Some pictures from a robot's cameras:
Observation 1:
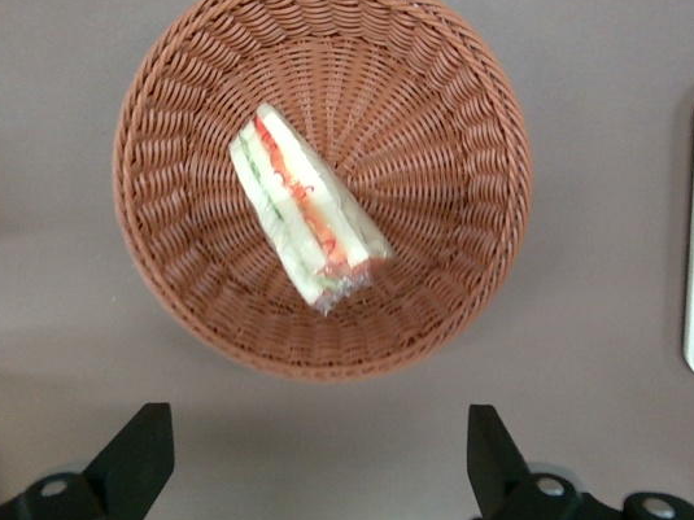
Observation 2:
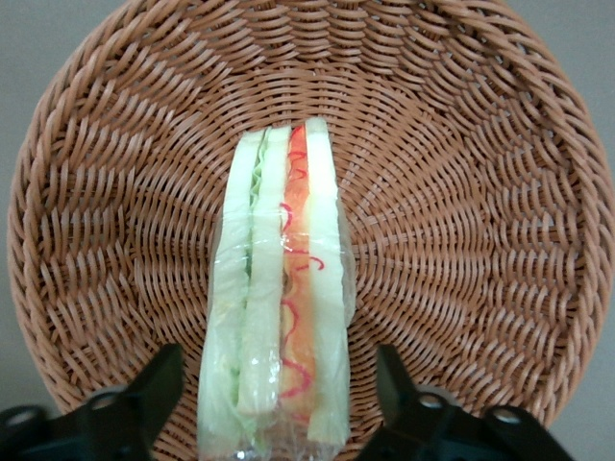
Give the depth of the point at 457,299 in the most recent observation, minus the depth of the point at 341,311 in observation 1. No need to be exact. -20 centimetres.
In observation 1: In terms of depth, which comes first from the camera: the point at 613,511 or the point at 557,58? The point at 613,511.
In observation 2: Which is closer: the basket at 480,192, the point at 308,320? The point at 308,320.
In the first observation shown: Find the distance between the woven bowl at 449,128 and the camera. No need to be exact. 37 centimetres.
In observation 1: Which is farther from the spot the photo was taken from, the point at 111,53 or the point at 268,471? The point at 268,471.
